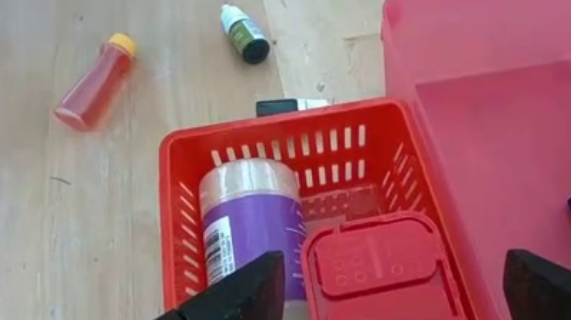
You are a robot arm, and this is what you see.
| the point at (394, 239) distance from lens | 15 cm |
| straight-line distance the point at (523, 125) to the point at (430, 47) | 7 cm |
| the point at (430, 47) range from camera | 27 cm |
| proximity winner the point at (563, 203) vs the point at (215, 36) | the point at (563, 203) |
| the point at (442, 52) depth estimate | 27 cm |
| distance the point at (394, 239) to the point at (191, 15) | 25 cm |
